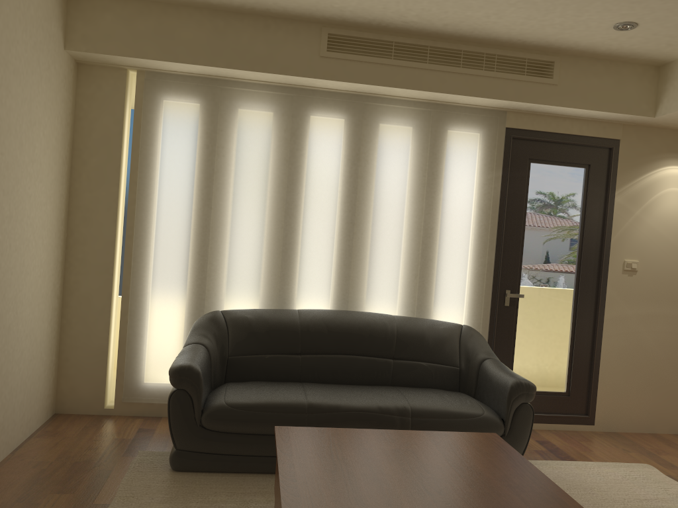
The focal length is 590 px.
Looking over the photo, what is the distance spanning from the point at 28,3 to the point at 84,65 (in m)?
0.94

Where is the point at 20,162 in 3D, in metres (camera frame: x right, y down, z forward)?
(-1.85, -0.53, 3.41)

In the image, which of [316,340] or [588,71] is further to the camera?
[588,71]

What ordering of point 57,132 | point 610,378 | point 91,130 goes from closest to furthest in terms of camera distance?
point 57,132
point 91,130
point 610,378

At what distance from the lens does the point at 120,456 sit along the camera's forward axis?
3.66 metres

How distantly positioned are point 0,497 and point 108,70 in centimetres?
292

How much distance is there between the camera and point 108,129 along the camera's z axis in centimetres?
435

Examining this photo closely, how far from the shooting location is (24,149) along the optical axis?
3.46m

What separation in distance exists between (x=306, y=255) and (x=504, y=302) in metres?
1.69

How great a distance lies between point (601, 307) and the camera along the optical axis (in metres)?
4.94

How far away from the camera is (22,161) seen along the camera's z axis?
3451mm

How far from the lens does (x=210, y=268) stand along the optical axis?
4466 mm

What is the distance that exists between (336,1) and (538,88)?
1716mm

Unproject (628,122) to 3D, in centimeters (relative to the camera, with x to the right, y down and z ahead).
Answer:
(238, -108, 483)

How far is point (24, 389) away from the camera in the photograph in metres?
3.74

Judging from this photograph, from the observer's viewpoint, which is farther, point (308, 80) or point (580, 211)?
point (580, 211)

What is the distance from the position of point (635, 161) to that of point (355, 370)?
2958mm

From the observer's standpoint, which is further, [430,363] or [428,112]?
[428,112]

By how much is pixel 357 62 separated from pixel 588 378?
3.22m

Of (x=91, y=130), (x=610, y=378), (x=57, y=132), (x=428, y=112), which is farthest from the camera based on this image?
(x=610, y=378)

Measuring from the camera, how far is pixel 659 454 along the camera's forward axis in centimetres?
449

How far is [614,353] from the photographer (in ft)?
16.3

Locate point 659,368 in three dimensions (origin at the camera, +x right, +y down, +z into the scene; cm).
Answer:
(274, 98, 503)
